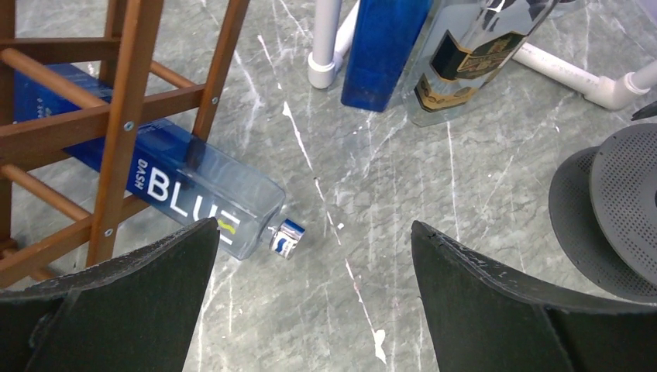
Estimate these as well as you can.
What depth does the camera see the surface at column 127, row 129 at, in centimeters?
24.3 cm or so.
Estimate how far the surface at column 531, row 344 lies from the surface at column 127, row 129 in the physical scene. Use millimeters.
Close to 269 mm.
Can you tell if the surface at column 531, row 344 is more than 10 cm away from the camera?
nope
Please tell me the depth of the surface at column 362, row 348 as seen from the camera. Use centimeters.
The depth is 35.1 cm.
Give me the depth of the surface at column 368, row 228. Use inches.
15.4 in from the camera.
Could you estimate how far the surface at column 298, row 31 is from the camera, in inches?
Around 18.5 in.
